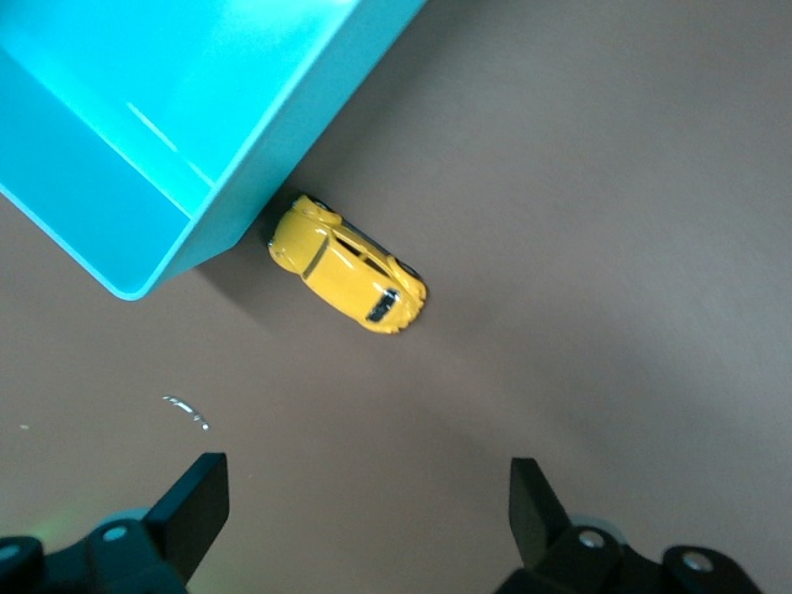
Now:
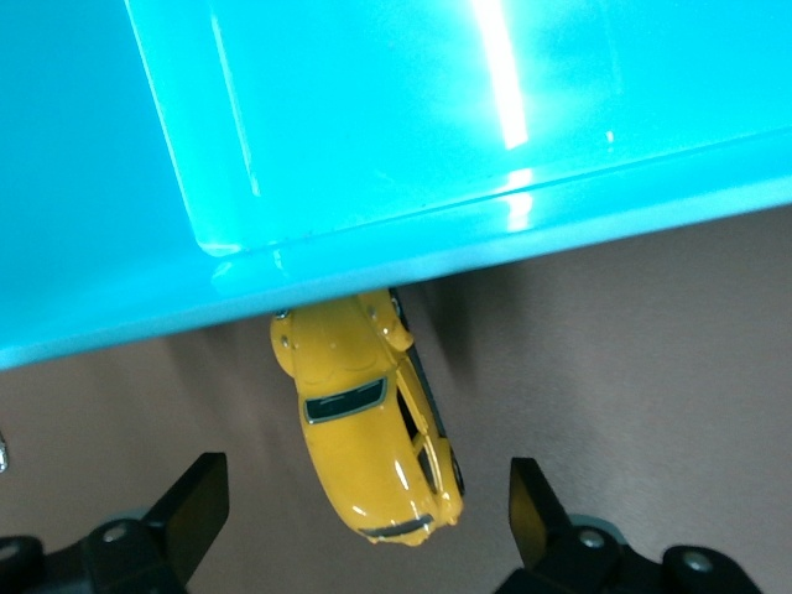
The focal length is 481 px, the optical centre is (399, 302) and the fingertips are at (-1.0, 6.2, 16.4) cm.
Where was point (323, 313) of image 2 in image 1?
[287, 228]
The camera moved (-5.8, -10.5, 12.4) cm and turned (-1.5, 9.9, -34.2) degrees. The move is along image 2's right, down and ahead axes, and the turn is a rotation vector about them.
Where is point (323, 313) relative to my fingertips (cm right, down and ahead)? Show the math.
In image 1: (287, 228)
Lens distortion: small
Without the rotation = (287, 228) rotated by (1.5, -9.9, 34.2) degrees = (269, 134)
Parallax in y = 134 - 313 = -179 px
Pixels from centre = 134 - 302 = -168 px
Depth = (focal length * move down - pixels from centre * move ahead) / parallax = (481 * (-10.5) - (-168) * 12.4) / (-179) = (-5050.5 - (-2083.2)) / (-179) = -2967.3 / (-179) = 16.6 cm
Right of the camera = (x - centre x) * depth / focal length = (323 - 399) * 16.6 / 481 = -2.6 cm
Down from the camera = (y - centre y) * depth / focal length = (313 - 302) * 16.6 / 481 = 0.4 cm
Offset = (right, down, depth) - fingertips = (-2.6, 0.4, 16.6) - (-1.0, 6.2, 16.4) = (-1.6, -5.8, 0.2) cm
Between the fingers? no
